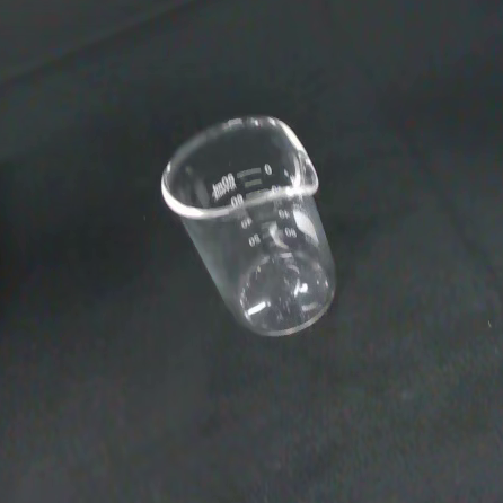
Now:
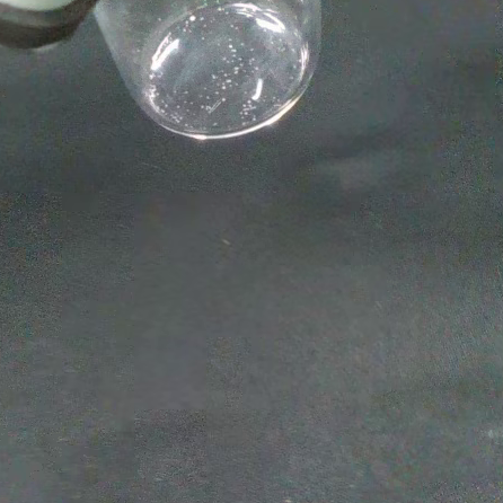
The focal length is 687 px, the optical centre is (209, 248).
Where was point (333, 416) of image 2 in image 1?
[300, 400]
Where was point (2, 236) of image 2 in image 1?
[48, 296]
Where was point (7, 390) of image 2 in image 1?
[78, 416]
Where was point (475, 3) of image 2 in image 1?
[387, 23]
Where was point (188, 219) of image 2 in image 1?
[183, 261]
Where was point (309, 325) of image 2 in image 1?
[278, 335]
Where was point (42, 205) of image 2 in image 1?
[72, 265]
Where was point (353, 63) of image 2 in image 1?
[294, 98]
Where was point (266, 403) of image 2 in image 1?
[255, 397]
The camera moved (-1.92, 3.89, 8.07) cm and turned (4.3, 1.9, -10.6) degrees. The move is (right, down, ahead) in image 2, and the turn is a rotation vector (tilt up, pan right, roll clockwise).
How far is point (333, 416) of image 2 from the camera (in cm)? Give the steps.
Same point in image 1: (300, 400)
Lens distortion: small
Corrected for the turn = (300, 400) rotated by (-4.3, -1.9, 10.6) degrees = (244, 467)
Disparity in x = 244 - 333 = -89 px
Pixels from centre = 244 - 209 = 35 px
Depth = (focal length * move right - pixels from centre * move ahead) / disparity = (687 * (-1.92) - 35 * 8.07) / (-89) = (-1319.04 - 282.45) / (-89) = -1601.49 / (-89) = 18.0 cm
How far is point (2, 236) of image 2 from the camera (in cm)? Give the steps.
Same point in image 1: (48, 296)
Lens distortion: small
Corrected for the turn = (48, 296) rotated by (-4.3, -1.9, 10.6) degrees = (12, 315)
Disparity in y = 315 - 236 = 79 px
Pixels from centre = 315 - 248 = 67 px
Depth = (focal length * move down - pixels from centre * move ahead) / disparity = (687 * 3.89 - 67 * 8.07) / 79 = (2672.43 - 540.69) / 79 = 2131.74 / 79 = 27.0 cm
